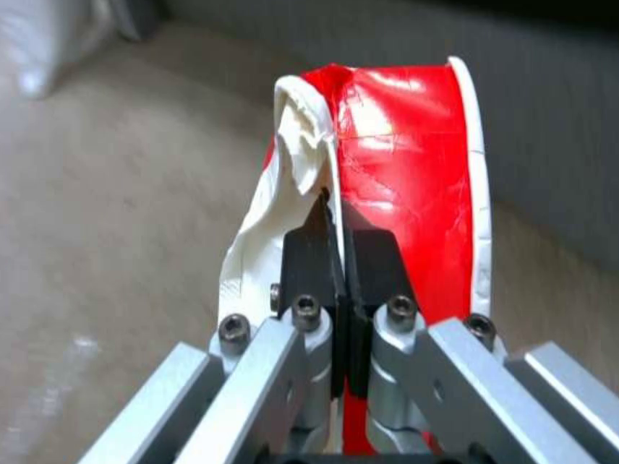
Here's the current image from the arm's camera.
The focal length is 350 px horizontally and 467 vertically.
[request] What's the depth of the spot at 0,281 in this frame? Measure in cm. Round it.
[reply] 48
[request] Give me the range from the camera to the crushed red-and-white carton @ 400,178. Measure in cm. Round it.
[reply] 15
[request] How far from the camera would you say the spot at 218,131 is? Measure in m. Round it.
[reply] 0.56
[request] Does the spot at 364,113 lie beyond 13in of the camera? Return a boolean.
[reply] false
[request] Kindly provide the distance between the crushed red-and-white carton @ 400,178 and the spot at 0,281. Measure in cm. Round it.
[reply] 57
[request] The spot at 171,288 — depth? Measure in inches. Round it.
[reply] 17
